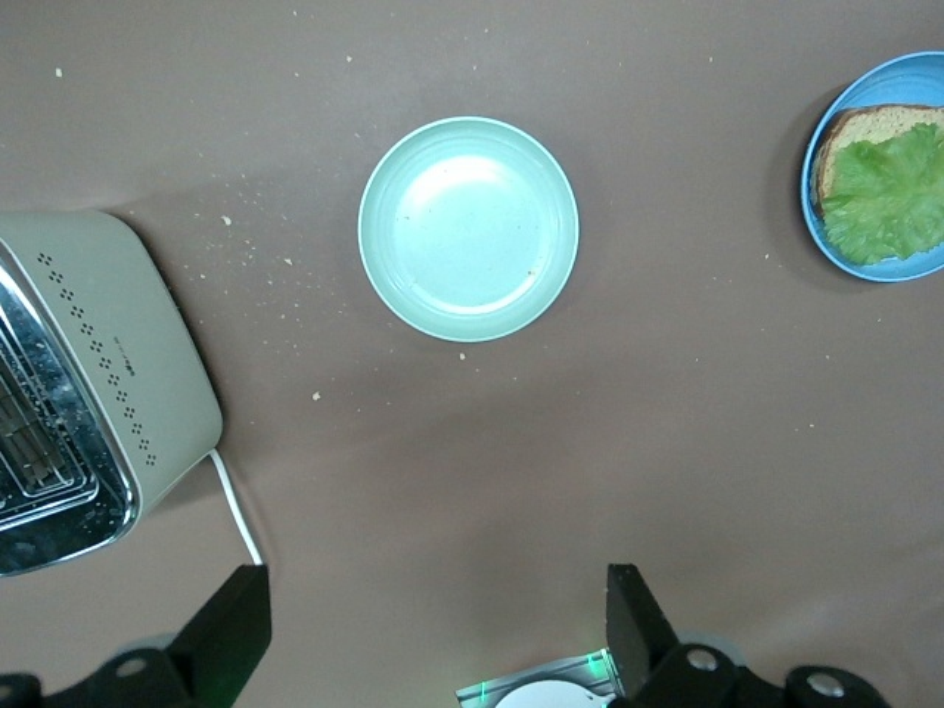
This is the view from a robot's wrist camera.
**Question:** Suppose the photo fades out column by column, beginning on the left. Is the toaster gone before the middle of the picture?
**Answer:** yes

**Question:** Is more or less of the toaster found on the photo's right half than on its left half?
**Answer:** less

